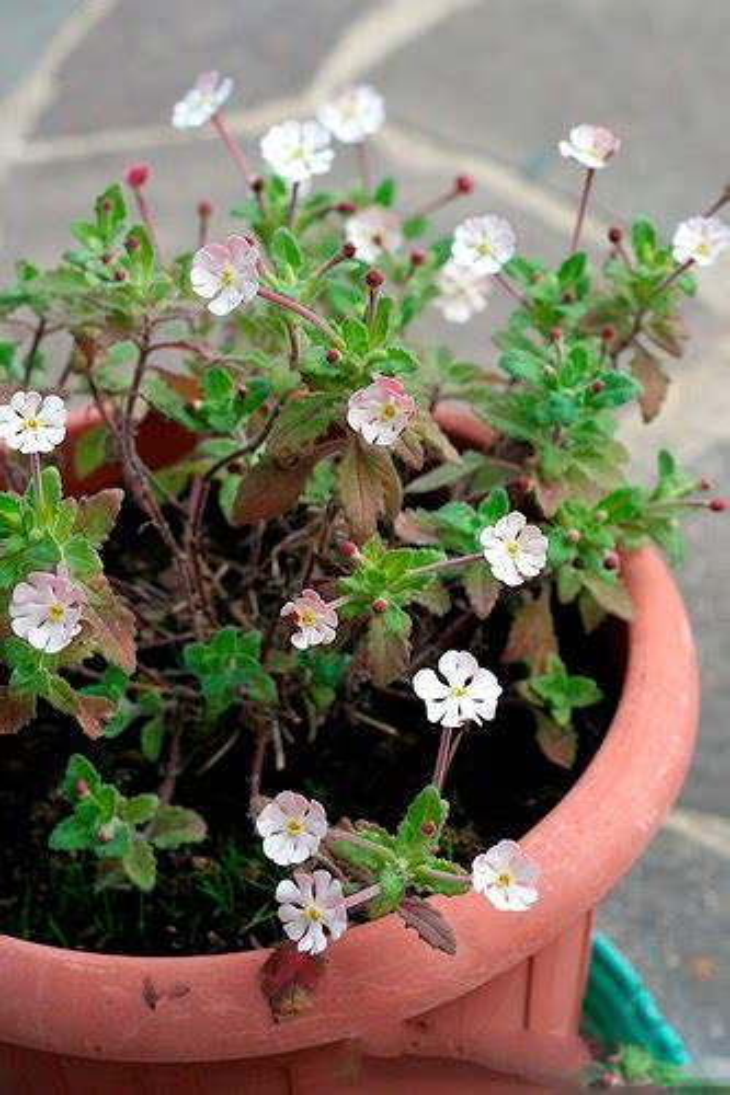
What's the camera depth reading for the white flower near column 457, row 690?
The z-distance from the camera to the white flower near column 457, row 690 is 1.23 meters.

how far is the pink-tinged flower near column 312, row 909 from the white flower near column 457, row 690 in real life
The distance of the white flower near column 457, row 690 from the pink-tinged flower near column 312, row 909 is about 0.11 meters.

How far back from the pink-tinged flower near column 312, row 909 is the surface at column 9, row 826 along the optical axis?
Subtracting the depth of the pink-tinged flower near column 312, row 909 from that of the surface at column 9, row 826 gives 0.25 meters.

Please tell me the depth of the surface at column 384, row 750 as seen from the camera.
The range from the camera to the surface at column 384, row 750 is 1.46 meters.

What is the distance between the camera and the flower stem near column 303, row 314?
Looking through the camera, the flower stem near column 303, row 314 is about 1.24 meters away.

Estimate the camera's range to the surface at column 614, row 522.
The surface at column 614, row 522 appears at a camera distance of 1.37 meters.

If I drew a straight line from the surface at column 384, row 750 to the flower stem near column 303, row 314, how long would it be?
The vector from the surface at column 384, row 750 to the flower stem near column 303, row 314 has a length of 0.30 meters.

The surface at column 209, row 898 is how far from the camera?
Relative to the camera, the surface at column 209, row 898 sits at a depth of 1.41 meters.

